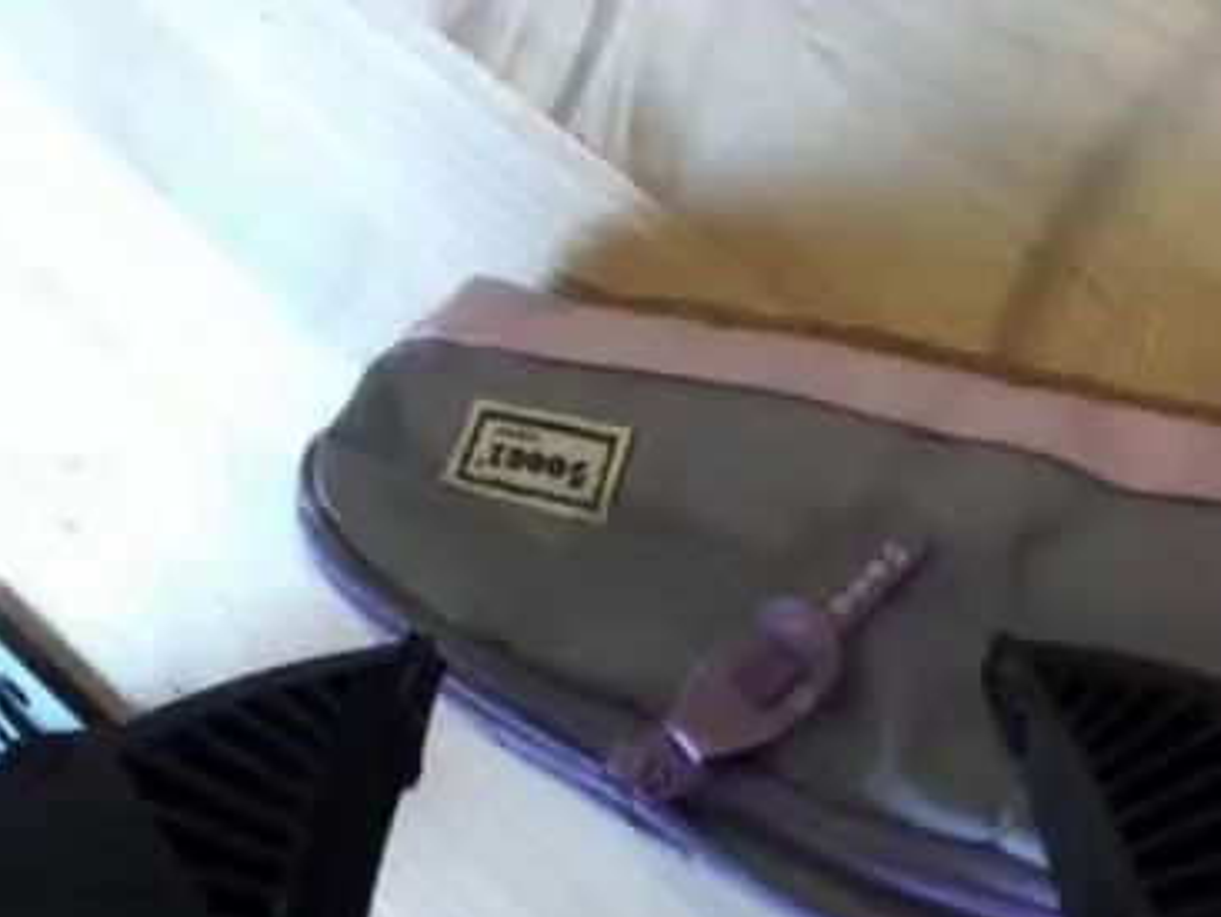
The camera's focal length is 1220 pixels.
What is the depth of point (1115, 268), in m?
0.238
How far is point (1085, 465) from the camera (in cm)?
22.0
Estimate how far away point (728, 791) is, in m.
0.206
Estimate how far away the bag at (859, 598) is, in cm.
23.1
